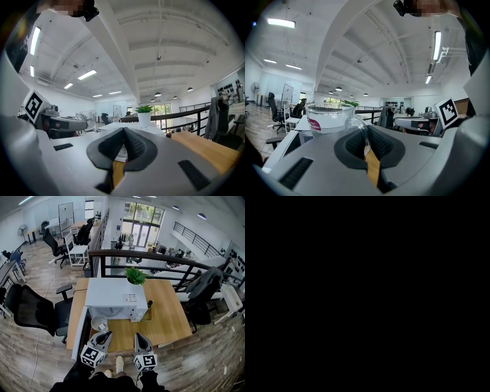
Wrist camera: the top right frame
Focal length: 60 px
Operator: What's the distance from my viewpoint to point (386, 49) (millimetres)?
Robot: 2339 millimetres
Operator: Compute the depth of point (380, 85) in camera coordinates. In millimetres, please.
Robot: 7128 millimetres
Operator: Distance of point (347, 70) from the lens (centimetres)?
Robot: 461.6 centimetres
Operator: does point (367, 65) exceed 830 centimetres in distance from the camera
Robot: no
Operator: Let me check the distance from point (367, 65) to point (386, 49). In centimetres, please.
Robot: 182.7 centimetres
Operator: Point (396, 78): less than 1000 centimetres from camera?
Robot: yes
